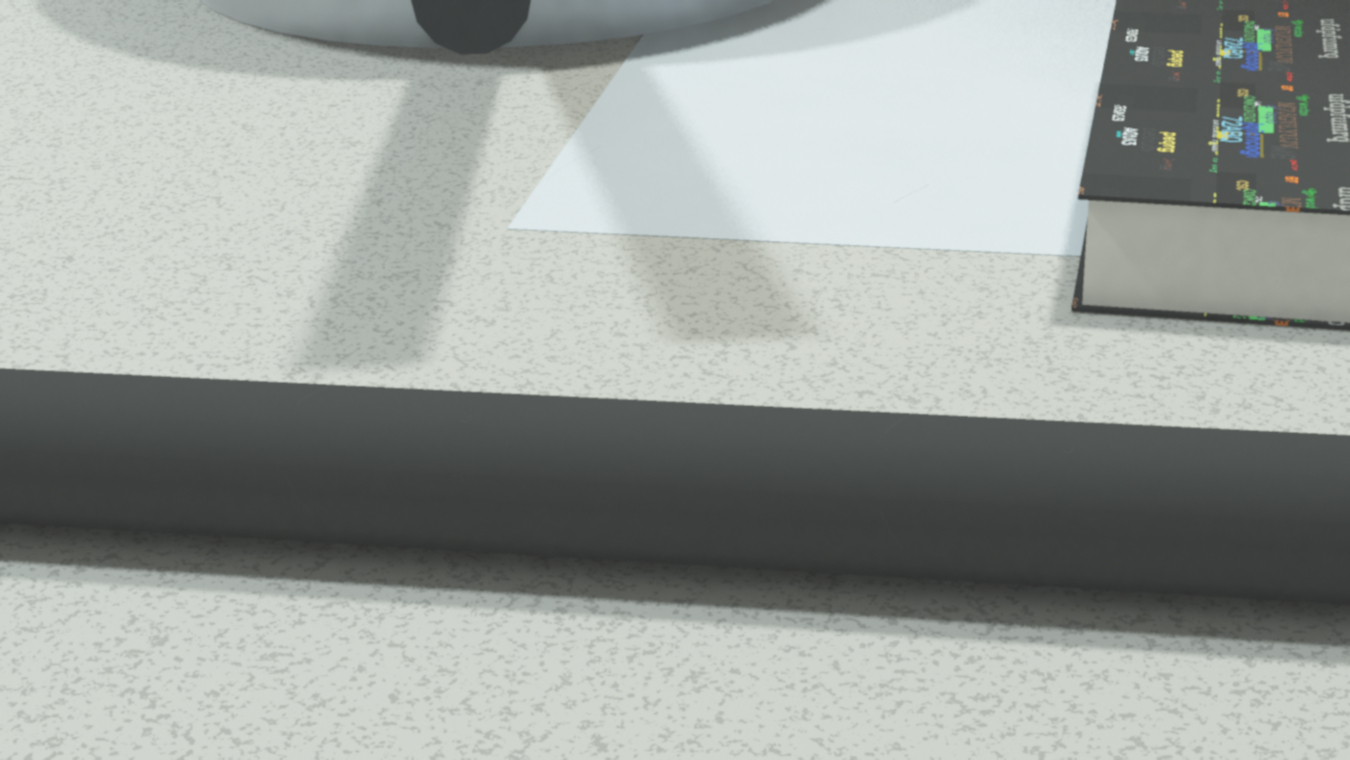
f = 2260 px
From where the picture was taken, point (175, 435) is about 34.2 centimetres away.
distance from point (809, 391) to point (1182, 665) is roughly 10.5 centimetres
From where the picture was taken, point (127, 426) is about 34.4 centimetres away.
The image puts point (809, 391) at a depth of 40.2 centimetres.
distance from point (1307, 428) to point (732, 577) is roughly 11.0 centimetres
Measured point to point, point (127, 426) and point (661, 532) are 8.4 centimetres apart.
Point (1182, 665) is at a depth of 31.7 centimetres.
